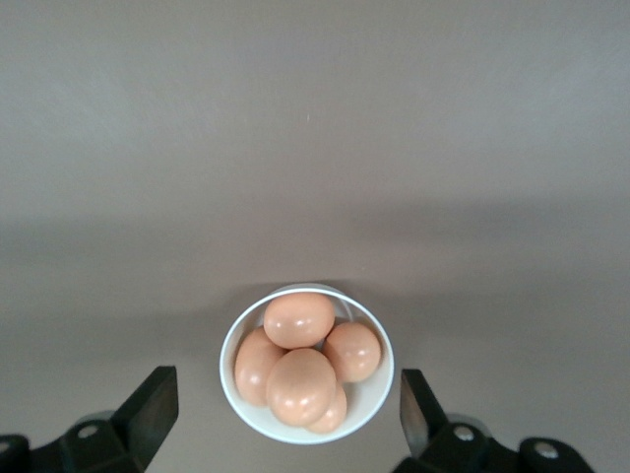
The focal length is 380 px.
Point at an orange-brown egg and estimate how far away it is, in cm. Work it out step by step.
Pixel: (350, 349)
Endpoints: (338, 325), (367, 376)
Span in the image = √((367 - 338)² + (376 - 325)²) = 59 px
Real span ≈ 4.2 cm
Distance from the camera = focal length × real span / span in the image = 380 × 4.2 / 59 = 27.1 cm
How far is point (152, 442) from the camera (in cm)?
12.7
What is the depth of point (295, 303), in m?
0.274
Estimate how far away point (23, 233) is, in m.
0.282
